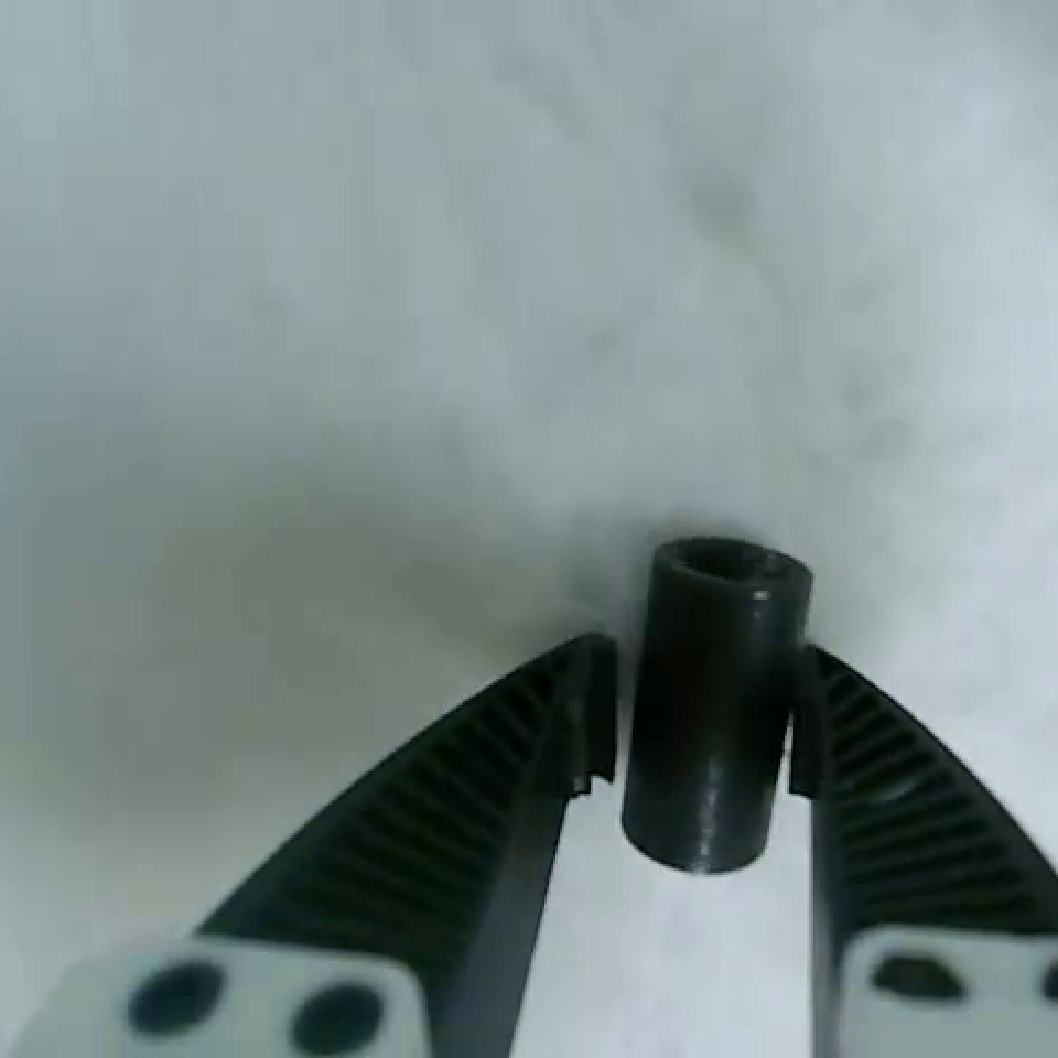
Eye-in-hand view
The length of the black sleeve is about 0.041 m.
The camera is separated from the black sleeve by 0.113 m.
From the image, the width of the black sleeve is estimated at 0.019 m.
